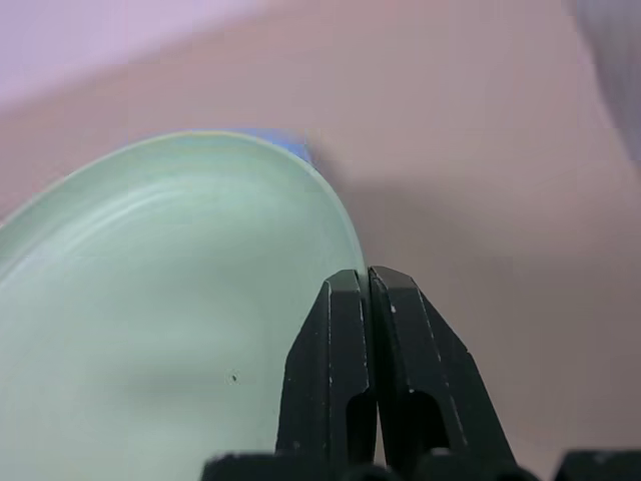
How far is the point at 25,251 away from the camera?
0.18 meters

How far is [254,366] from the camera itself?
12.2cm

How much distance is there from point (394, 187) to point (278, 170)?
0.394 ft

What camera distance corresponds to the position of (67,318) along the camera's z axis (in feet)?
0.54

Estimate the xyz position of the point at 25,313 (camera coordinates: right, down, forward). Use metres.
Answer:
(-0.127, 0.032, 0.170)

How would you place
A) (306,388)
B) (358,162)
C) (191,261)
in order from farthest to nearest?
1. (358,162)
2. (191,261)
3. (306,388)

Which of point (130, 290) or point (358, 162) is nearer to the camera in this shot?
point (130, 290)

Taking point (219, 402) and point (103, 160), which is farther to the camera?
point (103, 160)

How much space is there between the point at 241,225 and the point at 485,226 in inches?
5.35

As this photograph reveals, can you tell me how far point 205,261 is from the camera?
0.15 metres

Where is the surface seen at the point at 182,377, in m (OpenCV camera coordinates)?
(-0.043, 0.045, 0.128)

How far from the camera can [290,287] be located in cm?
12.9

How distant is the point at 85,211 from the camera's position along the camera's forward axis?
0.18m

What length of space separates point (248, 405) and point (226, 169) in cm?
9.3

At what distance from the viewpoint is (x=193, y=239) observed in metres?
0.16

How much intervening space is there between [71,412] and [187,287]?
0.193 ft

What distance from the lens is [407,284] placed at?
0.278 feet

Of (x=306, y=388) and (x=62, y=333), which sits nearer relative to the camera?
(x=306, y=388)

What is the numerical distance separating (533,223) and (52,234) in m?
0.24

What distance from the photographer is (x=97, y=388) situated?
0.14m

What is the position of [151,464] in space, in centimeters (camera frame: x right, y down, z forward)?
(-4.9, 6.7, 11.7)

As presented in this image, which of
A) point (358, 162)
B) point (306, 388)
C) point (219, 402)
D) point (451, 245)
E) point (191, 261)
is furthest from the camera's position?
point (358, 162)

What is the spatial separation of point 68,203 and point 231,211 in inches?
3.35
